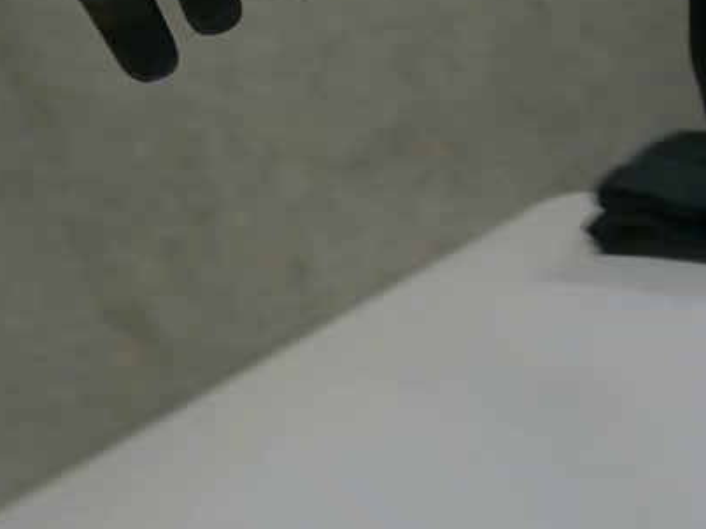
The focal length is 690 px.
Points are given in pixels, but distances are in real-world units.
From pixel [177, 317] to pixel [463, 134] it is 432 mm.
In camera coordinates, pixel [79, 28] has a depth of 630 mm.
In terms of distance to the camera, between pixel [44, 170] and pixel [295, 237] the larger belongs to pixel [295, 237].
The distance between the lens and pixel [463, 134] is 890 mm.
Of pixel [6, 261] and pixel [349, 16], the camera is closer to pixel [6, 261].
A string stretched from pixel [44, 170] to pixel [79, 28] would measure 132 mm.
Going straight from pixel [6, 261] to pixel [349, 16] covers 440 mm.
